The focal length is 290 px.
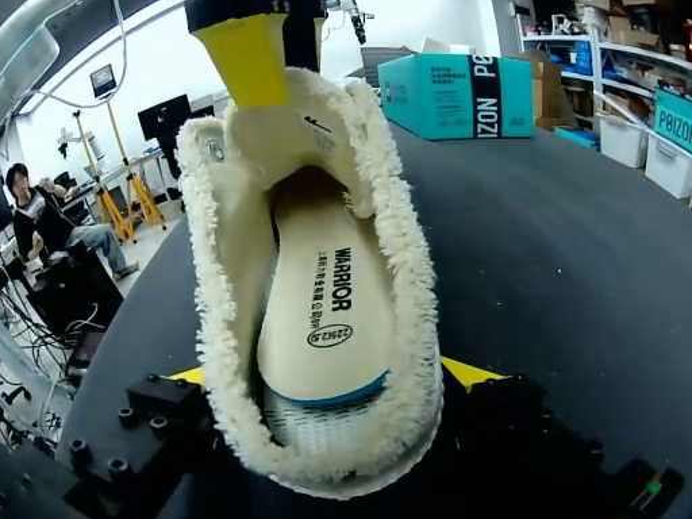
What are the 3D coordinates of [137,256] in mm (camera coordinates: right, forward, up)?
(-1965, 2160, 24)

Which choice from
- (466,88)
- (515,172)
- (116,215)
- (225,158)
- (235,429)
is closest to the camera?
(235,429)

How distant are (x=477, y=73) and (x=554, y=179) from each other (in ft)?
0.738

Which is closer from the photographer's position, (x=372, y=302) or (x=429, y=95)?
(x=372, y=302)

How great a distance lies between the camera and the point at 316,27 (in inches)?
4.65

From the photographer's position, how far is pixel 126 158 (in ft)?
7.645

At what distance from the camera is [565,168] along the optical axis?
28.6 centimetres

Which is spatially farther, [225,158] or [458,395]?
[225,158]

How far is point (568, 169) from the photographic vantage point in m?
0.281

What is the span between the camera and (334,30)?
232.5cm

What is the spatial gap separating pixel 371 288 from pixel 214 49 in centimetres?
9.9

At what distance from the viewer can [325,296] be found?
0.366 ft

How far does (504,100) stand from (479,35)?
12.398ft

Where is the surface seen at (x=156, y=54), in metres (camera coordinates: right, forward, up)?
(-2.263, 2.176, 2.486)

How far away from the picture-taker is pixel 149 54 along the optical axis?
2142 millimetres

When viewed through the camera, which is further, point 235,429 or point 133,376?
point 133,376

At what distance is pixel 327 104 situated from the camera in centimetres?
10.1

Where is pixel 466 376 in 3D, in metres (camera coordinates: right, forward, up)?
(0.045, 0.091, -0.043)

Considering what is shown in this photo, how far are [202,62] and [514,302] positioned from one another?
370.1 centimetres

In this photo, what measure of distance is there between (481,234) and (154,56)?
3.960 meters

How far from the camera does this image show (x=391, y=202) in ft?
0.300

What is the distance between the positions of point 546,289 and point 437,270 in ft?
0.228

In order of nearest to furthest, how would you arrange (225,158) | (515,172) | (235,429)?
(235,429)
(225,158)
(515,172)
